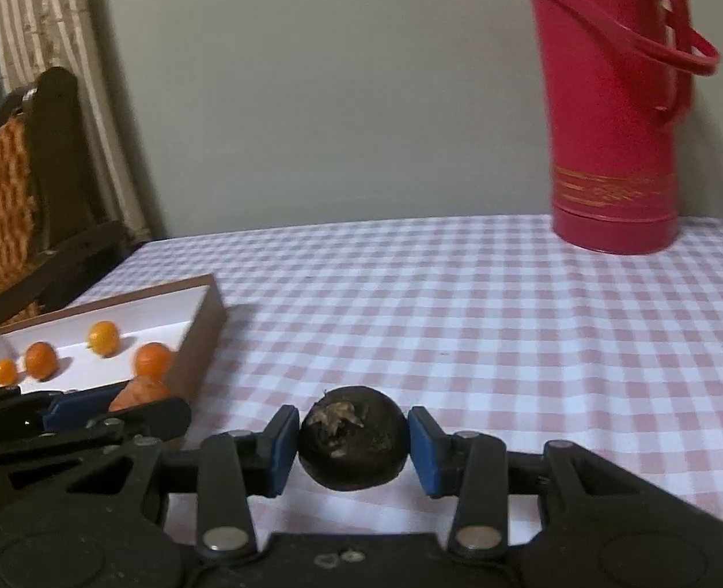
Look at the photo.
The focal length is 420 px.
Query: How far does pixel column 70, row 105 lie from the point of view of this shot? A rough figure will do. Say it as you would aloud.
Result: Six hundred ten millimetres.
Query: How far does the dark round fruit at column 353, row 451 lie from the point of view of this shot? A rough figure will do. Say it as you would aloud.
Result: One hundred twenty-three millimetres.
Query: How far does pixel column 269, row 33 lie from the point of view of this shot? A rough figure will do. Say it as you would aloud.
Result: Five hundred thirty-two millimetres.
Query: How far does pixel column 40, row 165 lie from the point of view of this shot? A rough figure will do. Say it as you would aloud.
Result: Five hundred eighty millimetres.
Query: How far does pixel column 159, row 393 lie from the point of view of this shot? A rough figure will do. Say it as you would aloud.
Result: One hundred eighty-four millimetres.
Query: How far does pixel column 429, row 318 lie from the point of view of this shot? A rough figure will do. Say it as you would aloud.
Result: Three hundred forty-two millimetres.
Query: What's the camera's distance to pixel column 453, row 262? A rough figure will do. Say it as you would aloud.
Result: Four hundred twenty-four millimetres.
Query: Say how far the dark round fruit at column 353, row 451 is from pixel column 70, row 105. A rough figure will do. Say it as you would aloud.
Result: Eight hundred thirty-two millimetres.
